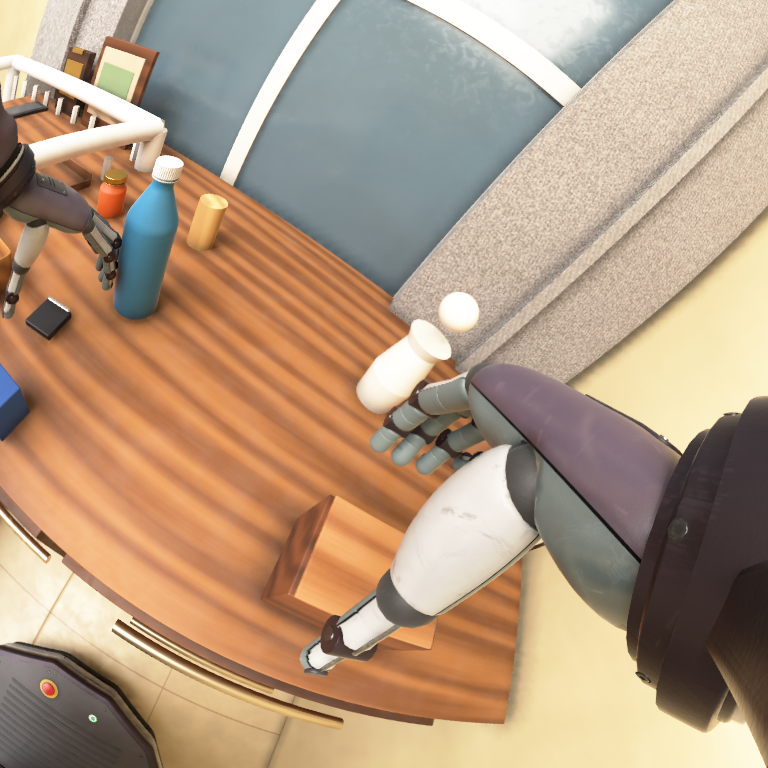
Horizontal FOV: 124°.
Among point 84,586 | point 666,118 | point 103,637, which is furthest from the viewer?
point 84,586

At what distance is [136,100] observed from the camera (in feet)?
1.570

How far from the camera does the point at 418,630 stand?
284mm

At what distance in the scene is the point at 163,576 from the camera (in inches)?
10.33

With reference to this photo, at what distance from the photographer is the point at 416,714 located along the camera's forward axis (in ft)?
0.974

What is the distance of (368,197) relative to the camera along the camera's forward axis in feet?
2.344

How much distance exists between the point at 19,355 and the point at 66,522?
0.704 ft

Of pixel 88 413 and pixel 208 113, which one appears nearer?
pixel 88 413

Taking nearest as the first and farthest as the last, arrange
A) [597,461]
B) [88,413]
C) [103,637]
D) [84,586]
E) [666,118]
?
[597,461] → [88,413] → [666,118] → [103,637] → [84,586]

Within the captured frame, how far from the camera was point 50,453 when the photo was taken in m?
0.247

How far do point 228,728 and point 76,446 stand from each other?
3.462 ft

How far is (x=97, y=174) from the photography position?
1.562 feet

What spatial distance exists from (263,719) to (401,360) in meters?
1.178

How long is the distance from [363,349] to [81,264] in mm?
509

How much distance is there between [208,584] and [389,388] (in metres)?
0.354

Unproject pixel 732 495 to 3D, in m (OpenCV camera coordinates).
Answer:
(0.047, 0.015, 0.029)

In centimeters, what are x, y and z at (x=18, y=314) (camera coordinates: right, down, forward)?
(-47.4, -9.0, 27.8)

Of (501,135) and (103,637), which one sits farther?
(103,637)

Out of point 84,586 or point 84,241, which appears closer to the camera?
point 84,241

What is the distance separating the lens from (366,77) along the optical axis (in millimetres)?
540

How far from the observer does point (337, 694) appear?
0.908 feet

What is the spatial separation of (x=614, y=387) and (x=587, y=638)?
493 mm

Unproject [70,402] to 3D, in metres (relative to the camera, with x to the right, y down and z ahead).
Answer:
(-0.352, 0.021, 0.288)
